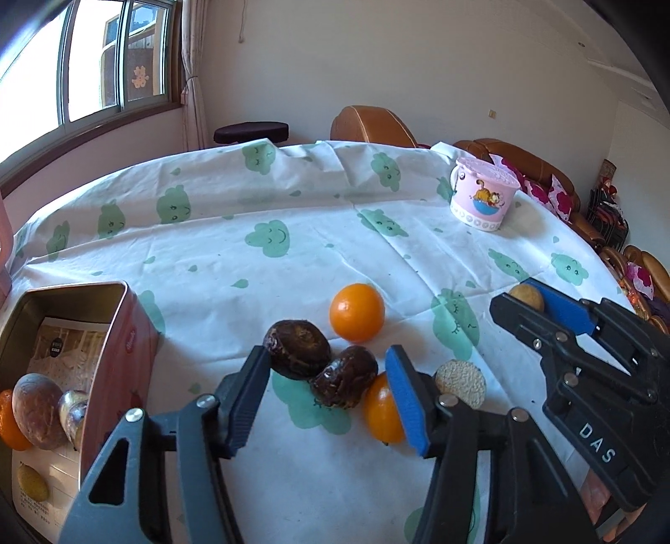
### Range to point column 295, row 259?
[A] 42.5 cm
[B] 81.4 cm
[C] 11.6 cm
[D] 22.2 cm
D

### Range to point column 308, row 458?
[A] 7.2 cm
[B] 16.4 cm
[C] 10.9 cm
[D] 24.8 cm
C

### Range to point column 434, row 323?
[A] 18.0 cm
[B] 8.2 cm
A

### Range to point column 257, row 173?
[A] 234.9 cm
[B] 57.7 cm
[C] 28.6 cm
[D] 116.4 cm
C

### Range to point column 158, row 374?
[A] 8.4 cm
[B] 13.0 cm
B

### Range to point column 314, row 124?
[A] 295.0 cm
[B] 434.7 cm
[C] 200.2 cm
C

